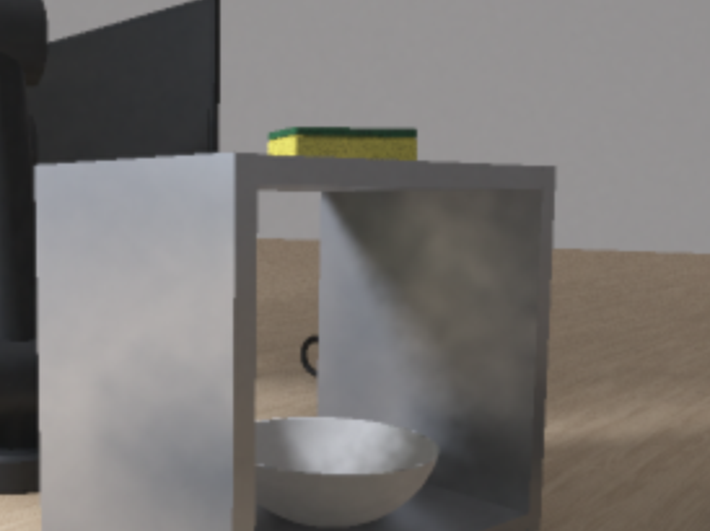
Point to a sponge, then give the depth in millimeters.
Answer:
(345, 143), 665 millimeters

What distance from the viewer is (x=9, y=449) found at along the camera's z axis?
2.514 ft

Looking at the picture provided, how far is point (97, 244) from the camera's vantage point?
1.936 ft

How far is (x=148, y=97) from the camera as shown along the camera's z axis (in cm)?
115.3

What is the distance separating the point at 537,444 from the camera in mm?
738

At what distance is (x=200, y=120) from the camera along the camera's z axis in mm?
1083

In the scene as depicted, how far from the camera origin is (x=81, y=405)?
24.14 inches

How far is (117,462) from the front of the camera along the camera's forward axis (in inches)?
23.01

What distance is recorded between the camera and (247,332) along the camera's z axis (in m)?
0.507

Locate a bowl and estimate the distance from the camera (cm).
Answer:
(338, 454), 77.9 cm
